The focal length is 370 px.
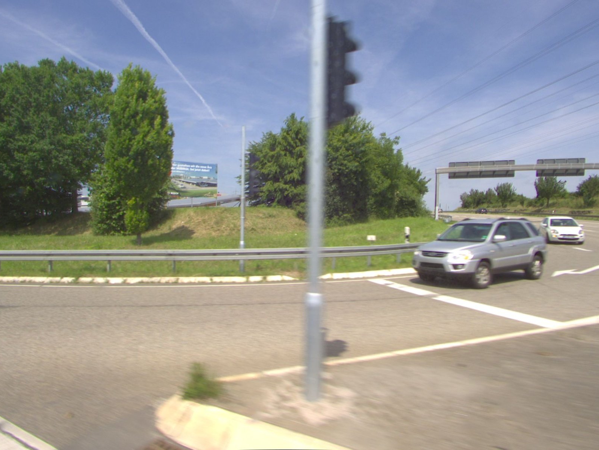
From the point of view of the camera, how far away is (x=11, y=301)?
777 centimetres

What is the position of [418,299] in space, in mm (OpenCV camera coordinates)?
(2582, 1563, 8085)

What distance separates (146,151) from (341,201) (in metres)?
17.1

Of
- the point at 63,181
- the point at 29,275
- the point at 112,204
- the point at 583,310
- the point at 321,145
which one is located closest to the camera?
the point at 321,145

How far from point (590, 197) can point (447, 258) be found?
7354 cm

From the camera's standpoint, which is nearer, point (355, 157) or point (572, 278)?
point (572, 278)

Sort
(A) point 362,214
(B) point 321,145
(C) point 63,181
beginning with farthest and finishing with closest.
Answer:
(A) point 362,214, (C) point 63,181, (B) point 321,145

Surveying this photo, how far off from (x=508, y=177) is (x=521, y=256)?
4199 cm

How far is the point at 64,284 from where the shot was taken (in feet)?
33.2

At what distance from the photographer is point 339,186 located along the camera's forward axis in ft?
94.5

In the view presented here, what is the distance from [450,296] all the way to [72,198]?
3084cm

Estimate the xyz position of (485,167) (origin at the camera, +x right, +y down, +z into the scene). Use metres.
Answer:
(22.51, -6.77, 45.90)

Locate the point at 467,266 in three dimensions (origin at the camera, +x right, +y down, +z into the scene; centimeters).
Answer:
(400, 95, 898)

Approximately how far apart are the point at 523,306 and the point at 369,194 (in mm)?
28762

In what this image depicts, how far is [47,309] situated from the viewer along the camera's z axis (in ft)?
23.0

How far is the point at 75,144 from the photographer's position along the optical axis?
25264 mm

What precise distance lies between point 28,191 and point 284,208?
1863 centimetres

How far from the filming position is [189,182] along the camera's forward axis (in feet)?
107

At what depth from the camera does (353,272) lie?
1152 cm

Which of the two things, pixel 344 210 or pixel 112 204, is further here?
pixel 344 210

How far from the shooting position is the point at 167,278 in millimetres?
10499

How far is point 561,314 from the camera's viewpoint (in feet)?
22.0

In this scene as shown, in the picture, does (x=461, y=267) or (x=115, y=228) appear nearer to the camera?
(x=461, y=267)
